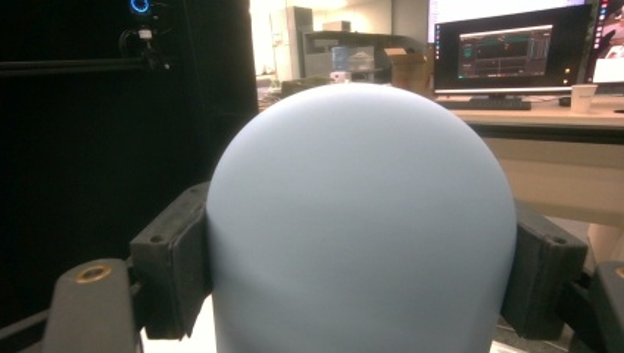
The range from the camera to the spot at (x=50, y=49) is 1.01 m.
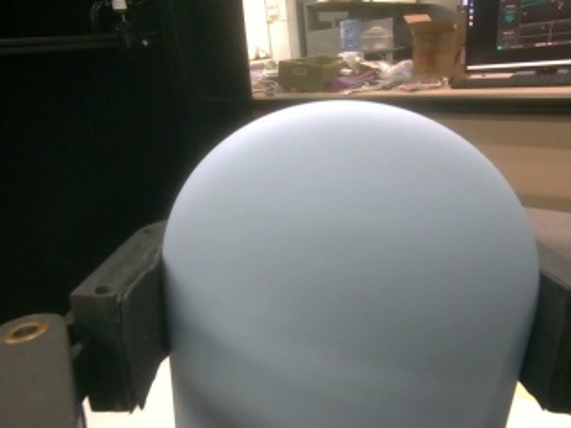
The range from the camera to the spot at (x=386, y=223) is 0.07 m.
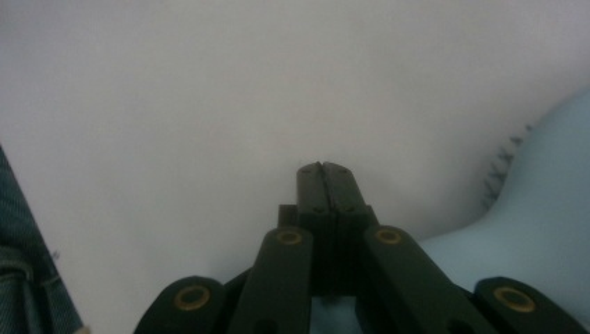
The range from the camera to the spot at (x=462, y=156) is 0.11 m.
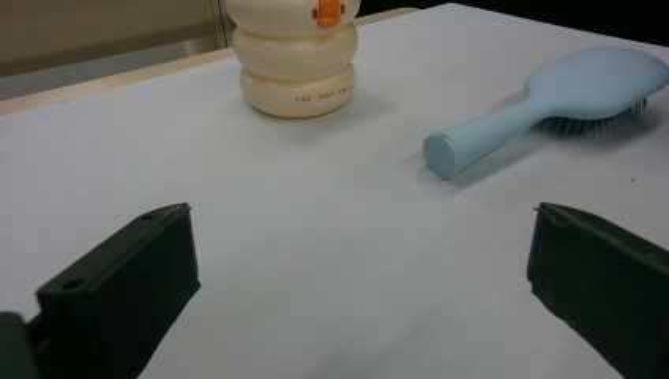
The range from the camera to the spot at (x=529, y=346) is 0.15 m.
